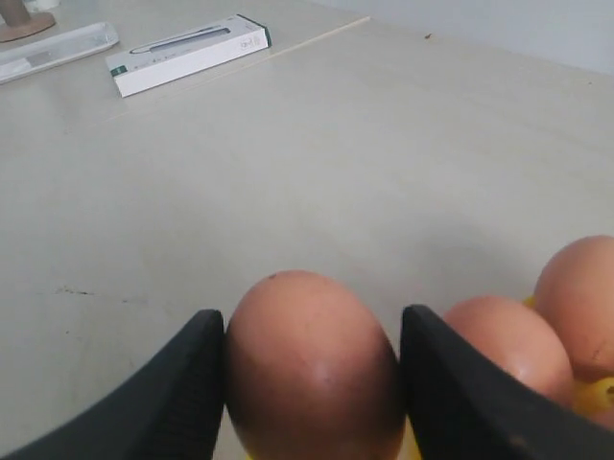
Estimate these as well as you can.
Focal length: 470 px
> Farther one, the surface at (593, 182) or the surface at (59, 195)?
the surface at (59, 195)
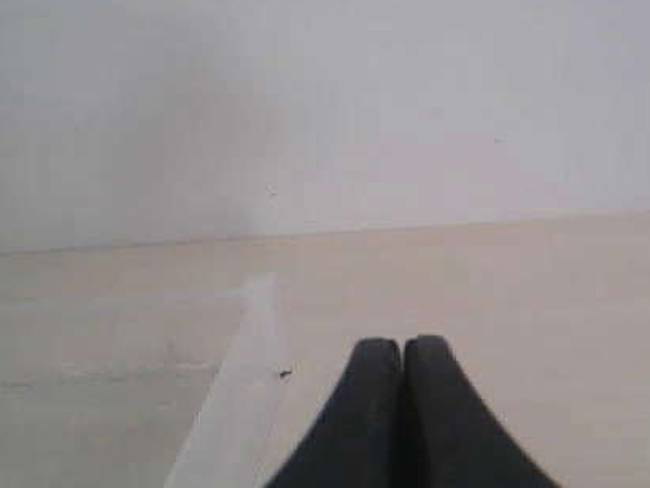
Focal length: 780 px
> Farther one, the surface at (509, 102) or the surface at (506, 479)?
the surface at (509, 102)
